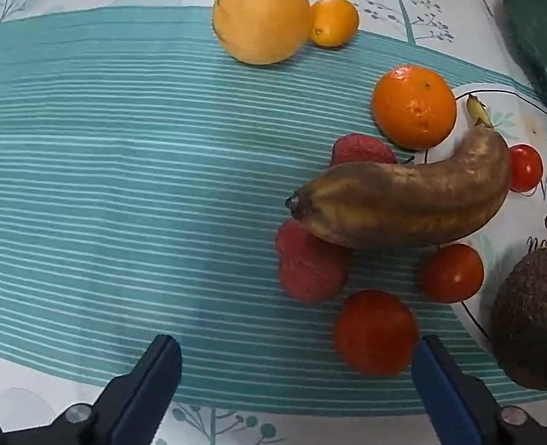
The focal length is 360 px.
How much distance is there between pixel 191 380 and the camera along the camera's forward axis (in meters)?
0.139

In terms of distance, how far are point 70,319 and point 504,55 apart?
0.347 meters

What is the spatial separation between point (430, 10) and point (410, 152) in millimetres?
154

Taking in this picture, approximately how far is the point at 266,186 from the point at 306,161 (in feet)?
0.080

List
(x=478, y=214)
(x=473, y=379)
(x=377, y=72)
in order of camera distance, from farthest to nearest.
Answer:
(x=377, y=72) → (x=478, y=214) → (x=473, y=379)

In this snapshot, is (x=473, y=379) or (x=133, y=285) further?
(x=133, y=285)

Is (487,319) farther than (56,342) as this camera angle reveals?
Yes

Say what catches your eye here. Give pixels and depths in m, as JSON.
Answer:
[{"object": "brown banana", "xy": [405, 199], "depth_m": 0.118}, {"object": "yellow pomelo-like fruit", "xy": [261, 18], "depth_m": 0.159}]

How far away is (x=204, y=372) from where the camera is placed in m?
0.141

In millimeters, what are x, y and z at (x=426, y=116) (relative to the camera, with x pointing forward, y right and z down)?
(160, 73, -52)

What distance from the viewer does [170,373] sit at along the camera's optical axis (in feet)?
0.331

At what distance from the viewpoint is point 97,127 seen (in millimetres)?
174

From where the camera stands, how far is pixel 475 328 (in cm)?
15.8

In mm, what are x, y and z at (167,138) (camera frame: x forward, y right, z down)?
(175, -53, -42)

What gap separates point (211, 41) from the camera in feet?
0.657

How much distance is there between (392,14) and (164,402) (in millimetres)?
276

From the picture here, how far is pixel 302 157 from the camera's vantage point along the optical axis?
17.8 centimetres

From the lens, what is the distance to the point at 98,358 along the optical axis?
0.138m
